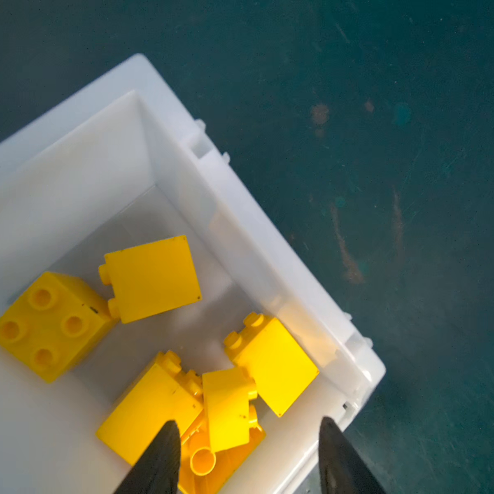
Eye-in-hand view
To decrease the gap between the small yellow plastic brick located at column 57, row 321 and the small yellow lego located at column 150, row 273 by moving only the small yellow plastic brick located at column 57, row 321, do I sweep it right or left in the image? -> Right.
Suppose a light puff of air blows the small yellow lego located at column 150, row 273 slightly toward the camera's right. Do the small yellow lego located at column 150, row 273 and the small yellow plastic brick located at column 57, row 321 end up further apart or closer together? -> Further apart.
